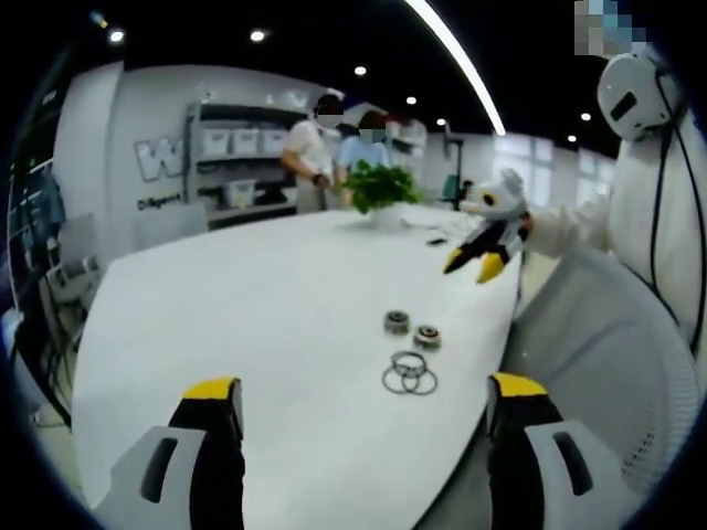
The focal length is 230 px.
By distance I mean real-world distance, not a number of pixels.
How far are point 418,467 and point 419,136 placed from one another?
521.1 cm

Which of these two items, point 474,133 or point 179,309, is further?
point 474,133

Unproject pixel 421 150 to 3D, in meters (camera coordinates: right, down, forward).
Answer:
(1.305, -2.565, 4.428)

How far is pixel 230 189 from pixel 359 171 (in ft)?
5.863

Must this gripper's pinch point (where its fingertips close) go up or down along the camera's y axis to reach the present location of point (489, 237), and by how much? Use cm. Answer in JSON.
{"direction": "up", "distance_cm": 11.3}

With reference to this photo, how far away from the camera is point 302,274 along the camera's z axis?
0.543 meters

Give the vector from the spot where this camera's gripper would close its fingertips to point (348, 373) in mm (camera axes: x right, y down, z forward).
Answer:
(-18, 67, 152)

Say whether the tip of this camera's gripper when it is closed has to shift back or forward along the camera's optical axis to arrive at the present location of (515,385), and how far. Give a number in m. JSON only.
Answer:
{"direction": "back", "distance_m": 0.033}

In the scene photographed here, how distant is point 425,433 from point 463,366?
120mm

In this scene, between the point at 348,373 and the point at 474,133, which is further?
the point at 474,133

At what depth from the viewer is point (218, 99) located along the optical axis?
1429mm

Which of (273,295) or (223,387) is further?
(273,295)

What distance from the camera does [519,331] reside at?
0.347 meters

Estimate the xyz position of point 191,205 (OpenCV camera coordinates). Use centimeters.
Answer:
(-93.9, -36.2, 102.5)

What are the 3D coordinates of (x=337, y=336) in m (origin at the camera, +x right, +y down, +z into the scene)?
(-0.034, 0.097, 0.336)

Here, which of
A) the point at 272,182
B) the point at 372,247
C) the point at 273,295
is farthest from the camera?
the point at 272,182

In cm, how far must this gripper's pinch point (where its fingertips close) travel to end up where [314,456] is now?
12.7

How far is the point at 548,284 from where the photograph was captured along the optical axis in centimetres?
31.5

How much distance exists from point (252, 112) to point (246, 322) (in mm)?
2525

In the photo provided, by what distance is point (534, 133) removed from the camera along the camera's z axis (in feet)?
11.111

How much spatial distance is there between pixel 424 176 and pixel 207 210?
15.441 ft

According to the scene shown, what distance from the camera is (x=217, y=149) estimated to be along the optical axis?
65.71 inches

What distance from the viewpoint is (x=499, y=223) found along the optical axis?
33.7cm

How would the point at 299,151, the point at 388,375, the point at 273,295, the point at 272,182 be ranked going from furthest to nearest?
the point at 272,182 > the point at 299,151 > the point at 273,295 > the point at 388,375

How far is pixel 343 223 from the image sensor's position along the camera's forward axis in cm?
114.7

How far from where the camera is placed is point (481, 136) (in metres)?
4.269

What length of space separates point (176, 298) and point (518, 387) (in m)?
0.563
